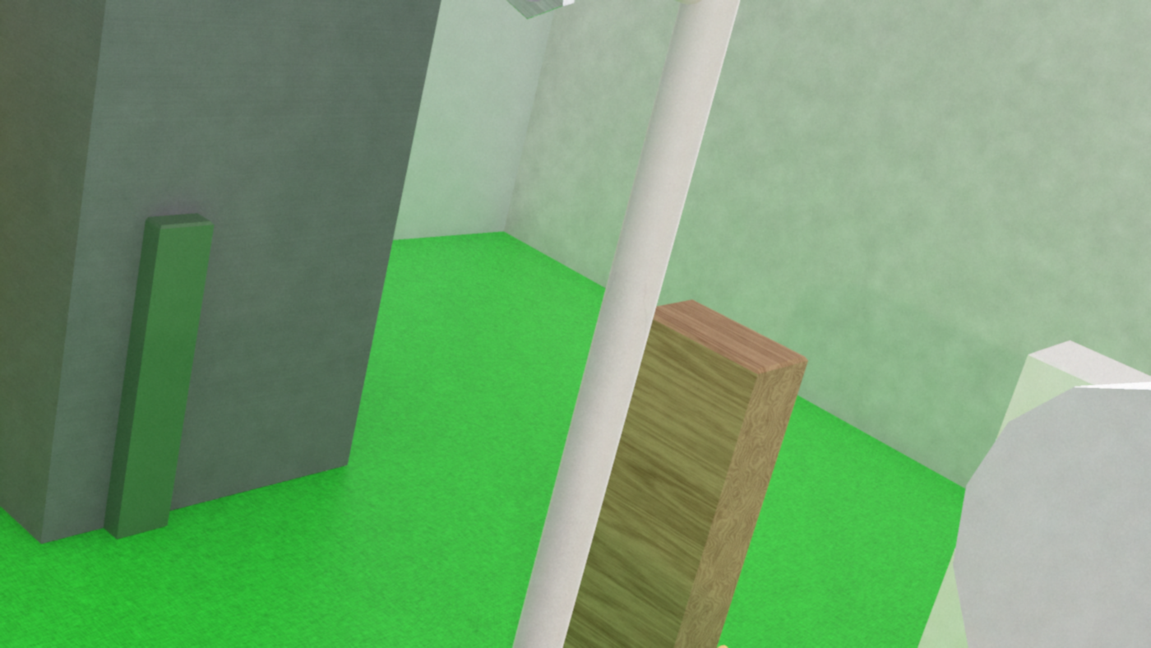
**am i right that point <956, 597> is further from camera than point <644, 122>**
No

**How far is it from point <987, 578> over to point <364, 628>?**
1.82m

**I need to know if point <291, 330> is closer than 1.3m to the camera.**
No

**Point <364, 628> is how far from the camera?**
2.12m

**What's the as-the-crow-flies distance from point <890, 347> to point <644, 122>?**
0.87m

